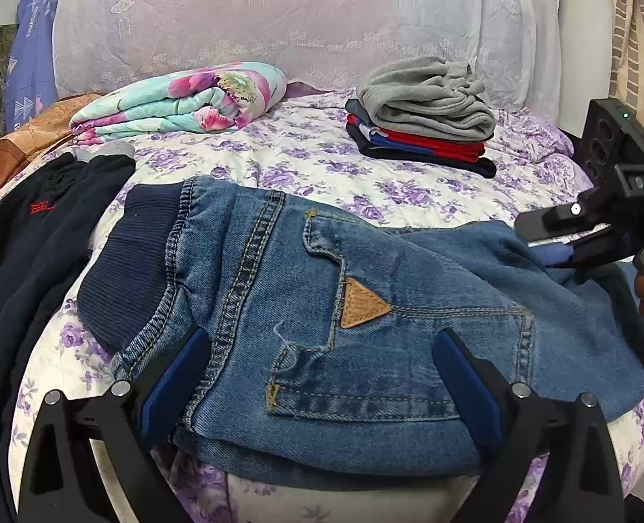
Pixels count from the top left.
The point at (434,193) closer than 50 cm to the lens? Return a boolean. True
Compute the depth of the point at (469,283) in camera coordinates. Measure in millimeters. 131
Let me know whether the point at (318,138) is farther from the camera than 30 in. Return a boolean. False
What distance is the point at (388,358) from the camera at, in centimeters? 9.9
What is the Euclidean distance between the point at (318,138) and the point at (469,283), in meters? 0.383
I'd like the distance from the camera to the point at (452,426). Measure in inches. 3.0
